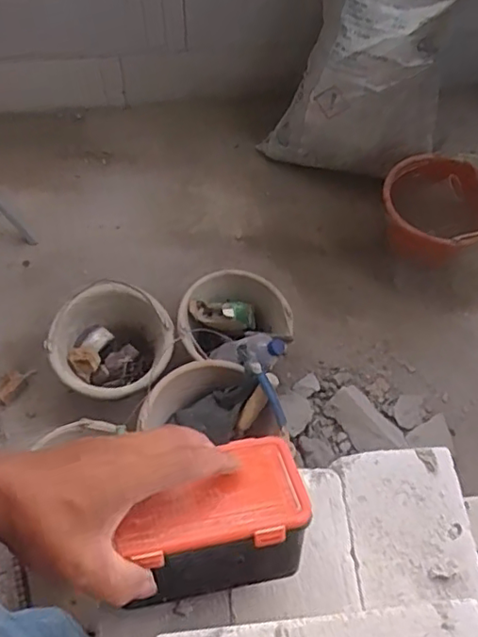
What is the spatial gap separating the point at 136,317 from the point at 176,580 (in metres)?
1.026

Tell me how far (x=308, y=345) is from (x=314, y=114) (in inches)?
22.85

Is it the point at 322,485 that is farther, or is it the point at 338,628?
the point at 322,485

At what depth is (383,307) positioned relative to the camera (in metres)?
1.442

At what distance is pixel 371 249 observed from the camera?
151.0cm

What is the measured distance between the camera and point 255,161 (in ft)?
5.325

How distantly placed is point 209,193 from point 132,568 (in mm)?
1348

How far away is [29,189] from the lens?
5.389 ft

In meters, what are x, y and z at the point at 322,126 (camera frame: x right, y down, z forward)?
(0.215, -0.494, 1.464)

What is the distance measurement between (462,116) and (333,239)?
0.641 metres

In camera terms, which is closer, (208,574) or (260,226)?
(208,574)

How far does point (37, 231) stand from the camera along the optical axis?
155.7 centimetres

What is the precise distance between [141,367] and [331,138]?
2.474 feet

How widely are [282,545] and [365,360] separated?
1019mm

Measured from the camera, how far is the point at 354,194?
1554 millimetres

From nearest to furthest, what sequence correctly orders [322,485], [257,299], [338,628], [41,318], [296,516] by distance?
[338,628] → [296,516] → [322,485] → [257,299] → [41,318]

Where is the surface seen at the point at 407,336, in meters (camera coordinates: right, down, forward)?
(0.406, 0.042, 1.416)

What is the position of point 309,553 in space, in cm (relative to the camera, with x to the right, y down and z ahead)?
(5.5, 18.1, 47.1)

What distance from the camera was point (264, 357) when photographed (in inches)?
46.06

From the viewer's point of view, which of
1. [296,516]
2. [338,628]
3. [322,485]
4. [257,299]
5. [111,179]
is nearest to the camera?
[338,628]

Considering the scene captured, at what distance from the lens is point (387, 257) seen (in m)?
1.483

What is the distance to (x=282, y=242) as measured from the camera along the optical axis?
1.560 metres

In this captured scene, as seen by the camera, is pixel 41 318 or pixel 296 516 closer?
pixel 296 516
